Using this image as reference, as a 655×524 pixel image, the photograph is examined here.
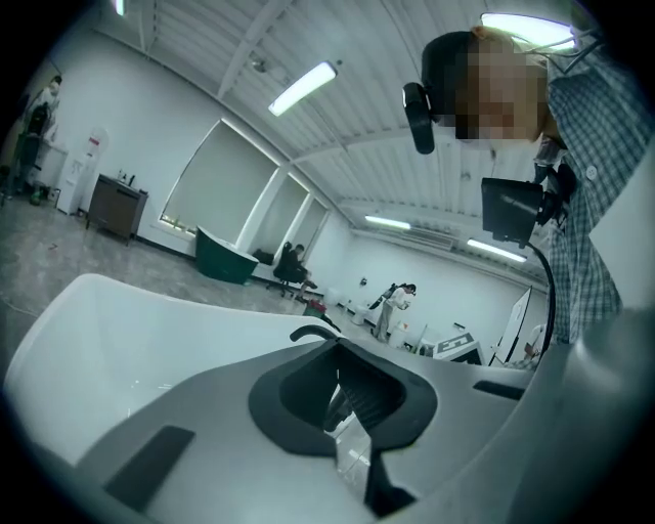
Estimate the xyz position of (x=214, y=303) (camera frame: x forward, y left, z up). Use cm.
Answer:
(167.9, 152.6, -54.9)

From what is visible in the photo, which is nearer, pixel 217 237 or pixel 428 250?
pixel 217 237

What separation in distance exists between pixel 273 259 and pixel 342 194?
2.577 meters

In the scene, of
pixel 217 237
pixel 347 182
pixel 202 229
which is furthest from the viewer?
pixel 347 182

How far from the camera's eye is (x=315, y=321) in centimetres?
129.3

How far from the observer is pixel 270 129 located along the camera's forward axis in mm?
2440

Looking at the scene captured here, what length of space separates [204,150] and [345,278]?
5.124 m

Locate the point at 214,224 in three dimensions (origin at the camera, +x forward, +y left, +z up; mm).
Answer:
(2726, 2464, 767)

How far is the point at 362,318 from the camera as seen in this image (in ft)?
13.561

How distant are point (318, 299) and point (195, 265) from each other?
3.428m

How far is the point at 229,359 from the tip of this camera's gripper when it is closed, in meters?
1.015

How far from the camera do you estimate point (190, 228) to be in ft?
7.904

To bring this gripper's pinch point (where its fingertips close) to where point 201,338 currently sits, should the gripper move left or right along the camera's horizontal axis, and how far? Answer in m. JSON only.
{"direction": "left", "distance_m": 0.664}

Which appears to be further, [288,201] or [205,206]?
[288,201]

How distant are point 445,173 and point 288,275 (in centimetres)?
358.2

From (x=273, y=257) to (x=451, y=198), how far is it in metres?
4.107

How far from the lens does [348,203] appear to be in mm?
4134

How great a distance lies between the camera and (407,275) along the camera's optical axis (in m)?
4.201

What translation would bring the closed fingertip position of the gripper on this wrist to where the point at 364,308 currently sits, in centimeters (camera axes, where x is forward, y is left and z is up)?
(401.5, -89.7, -126.5)

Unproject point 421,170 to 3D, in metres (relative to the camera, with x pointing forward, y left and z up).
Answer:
(2.124, -1.466, 1.503)

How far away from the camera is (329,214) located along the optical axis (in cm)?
453.8

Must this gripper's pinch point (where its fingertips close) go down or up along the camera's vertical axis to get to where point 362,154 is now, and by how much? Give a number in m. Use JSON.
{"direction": "up", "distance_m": 1.956}

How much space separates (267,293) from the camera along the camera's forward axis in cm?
311.6

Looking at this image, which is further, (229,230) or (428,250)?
(428,250)

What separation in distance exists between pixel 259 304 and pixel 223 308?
6.084 feet

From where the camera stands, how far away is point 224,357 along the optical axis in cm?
69.9

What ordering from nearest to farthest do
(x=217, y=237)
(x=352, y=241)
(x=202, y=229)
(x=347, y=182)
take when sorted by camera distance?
1. (x=202, y=229)
2. (x=217, y=237)
3. (x=347, y=182)
4. (x=352, y=241)
